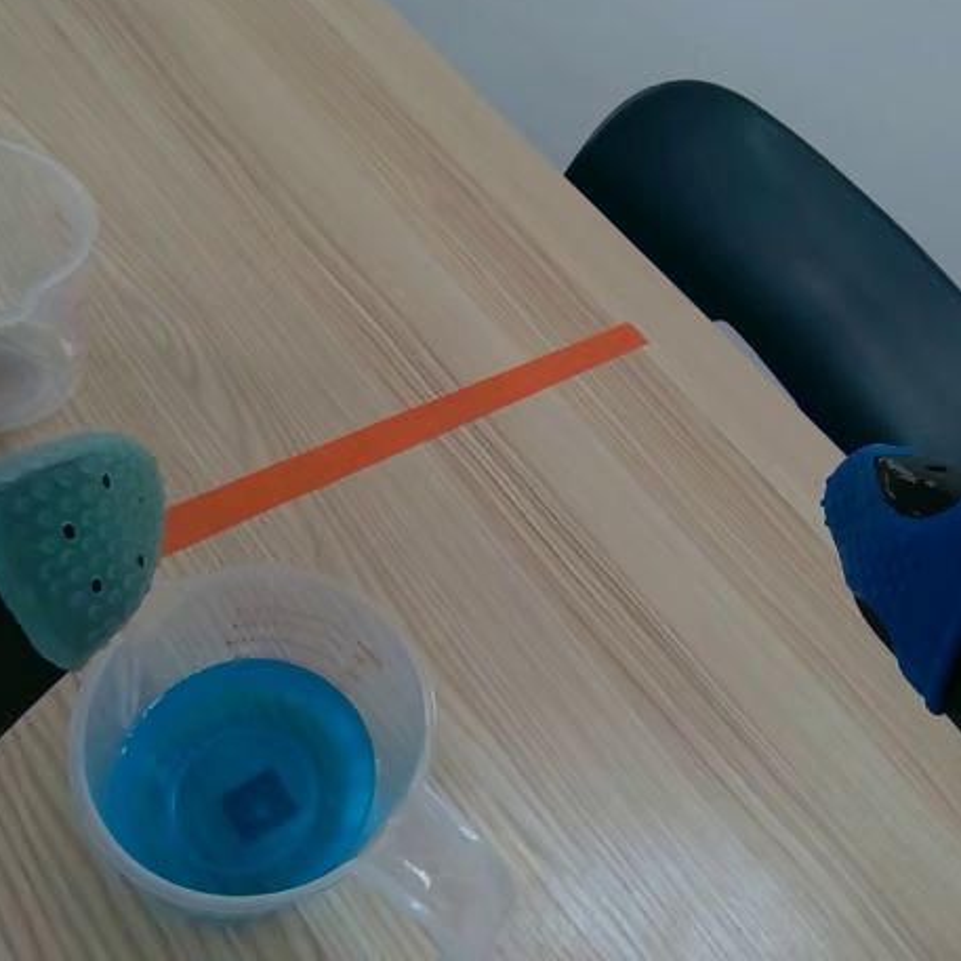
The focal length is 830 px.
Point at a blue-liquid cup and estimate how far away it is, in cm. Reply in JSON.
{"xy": [253, 728], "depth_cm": 28.3}
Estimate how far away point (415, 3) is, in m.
1.043
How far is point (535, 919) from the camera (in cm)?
29.9
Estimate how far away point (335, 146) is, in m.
0.521
